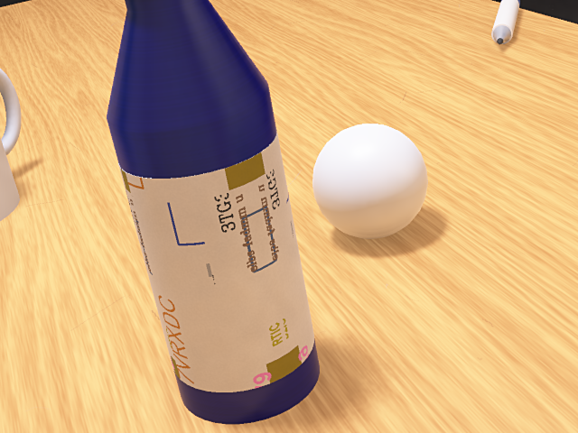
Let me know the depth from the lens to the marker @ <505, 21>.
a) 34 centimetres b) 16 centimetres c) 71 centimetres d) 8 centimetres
c
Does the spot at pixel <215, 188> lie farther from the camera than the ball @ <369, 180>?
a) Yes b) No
b
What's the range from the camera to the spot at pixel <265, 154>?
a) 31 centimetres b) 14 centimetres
a
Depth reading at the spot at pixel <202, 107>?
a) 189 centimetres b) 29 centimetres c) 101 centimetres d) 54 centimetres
b
